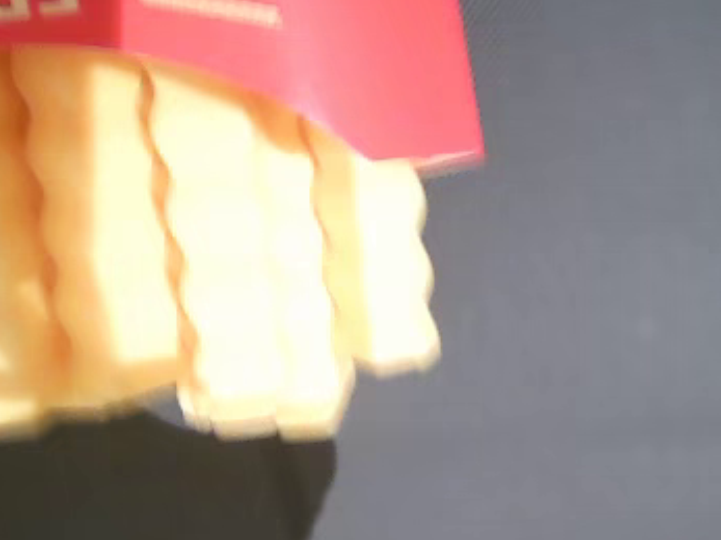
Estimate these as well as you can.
1. How far is the spot at [547, 356] from me, looking through this camera in centimetres? Just the number.
17.3
2. How far is the spot at [67, 520] from me, looking through this camera in centimetres? Just the number.
18.4
3. From this vantage point, how far off is the spot at [17, 503] in centimetres? Just the number.
18.4
4. So how far is the spot at [638, 530] from the spot at [653, 447] in centimetres? Just the number.
1.4
5. Report the depth value at the spot at [638, 530]. (in centimetres) Just the number.
17.4
6. How far does the spot at [607, 219] lie from the point of view of this shot in centimetres? Just the number.
17.0
